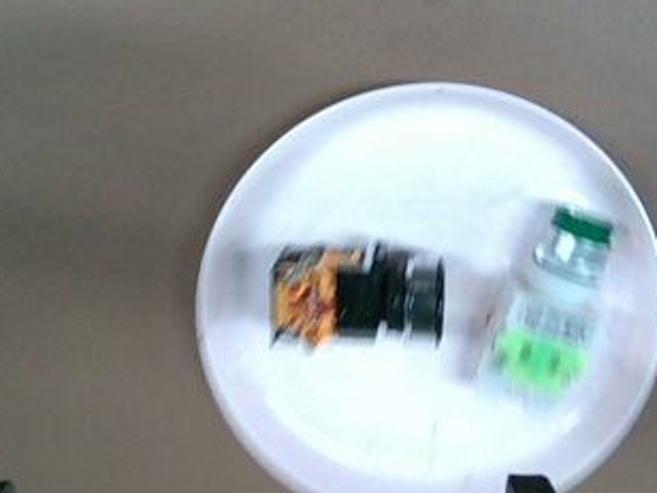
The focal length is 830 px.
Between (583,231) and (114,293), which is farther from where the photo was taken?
(114,293)

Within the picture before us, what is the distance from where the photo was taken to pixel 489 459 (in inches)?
14.33

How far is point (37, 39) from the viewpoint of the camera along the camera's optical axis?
0.33m

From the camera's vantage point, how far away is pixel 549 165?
12.96 inches

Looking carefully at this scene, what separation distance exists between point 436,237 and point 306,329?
6.6 cm

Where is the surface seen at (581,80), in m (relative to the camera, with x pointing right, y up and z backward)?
(0.099, 0.066, -0.322)

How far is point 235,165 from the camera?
337mm

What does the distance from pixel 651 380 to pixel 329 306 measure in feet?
0.44

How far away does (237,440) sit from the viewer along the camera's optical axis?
370mm

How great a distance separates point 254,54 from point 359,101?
4.7cm

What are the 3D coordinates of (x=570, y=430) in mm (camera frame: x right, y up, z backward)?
(102, -77, -356)

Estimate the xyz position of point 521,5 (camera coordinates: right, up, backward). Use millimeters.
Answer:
(75, 94, -315)

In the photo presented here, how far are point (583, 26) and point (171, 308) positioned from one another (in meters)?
0.20

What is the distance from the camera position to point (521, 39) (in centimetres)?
31.9

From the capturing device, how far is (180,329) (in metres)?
0.36

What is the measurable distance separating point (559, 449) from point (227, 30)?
0.730 feet

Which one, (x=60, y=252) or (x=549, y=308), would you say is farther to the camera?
(x=60, y=252)

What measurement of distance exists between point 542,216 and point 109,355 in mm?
192

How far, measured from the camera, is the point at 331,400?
1.184 feet

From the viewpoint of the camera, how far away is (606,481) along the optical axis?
0.37 meters
